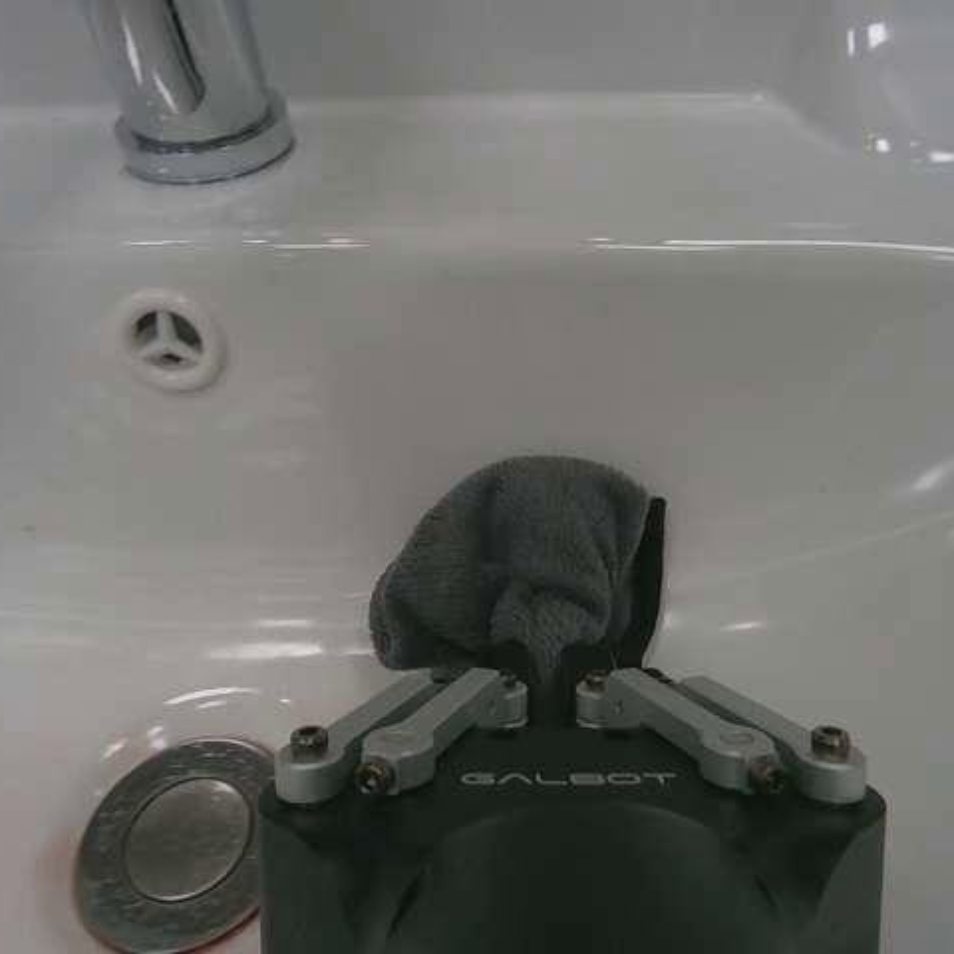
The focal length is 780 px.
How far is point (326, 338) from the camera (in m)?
0.199
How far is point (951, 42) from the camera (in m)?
0.206
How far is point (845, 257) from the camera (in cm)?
19.6
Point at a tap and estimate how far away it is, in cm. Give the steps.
Position in the image: (201, 118)
Edges: (120, 98), (259, 62)
Span in pixels = √((259 - 120)² + (98 - 62)²) = 144 px
Real span ≈ 3.8 cm
Distance = focal length × real span / span in pixels = 780 × 3.8 / 144 = 20.6 cm
